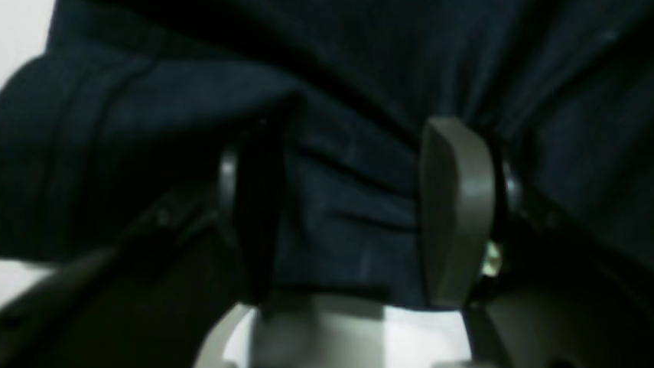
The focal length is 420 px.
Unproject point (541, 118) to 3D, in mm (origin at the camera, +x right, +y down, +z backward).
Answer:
(63, -19, -117)

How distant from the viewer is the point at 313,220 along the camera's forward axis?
0.117 m

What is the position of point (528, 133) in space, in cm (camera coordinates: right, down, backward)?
(5.9, -1.5, -11.7)

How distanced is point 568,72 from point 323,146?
0.244ft

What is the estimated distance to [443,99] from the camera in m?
0.119

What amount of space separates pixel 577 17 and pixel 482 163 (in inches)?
2.91

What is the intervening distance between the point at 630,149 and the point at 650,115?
0.012 metres

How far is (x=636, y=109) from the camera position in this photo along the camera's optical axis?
0.369 ft

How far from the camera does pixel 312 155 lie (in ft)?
0.395

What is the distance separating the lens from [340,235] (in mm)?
116

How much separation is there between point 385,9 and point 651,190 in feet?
0.308

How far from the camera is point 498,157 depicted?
79mm

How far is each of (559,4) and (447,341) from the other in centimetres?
10.5

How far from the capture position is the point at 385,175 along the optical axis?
0.117 meters

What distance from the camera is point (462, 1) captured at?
0.121 m

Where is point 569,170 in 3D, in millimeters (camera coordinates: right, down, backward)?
(70, -4, -113)

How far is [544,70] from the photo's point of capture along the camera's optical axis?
11.7 centimetres
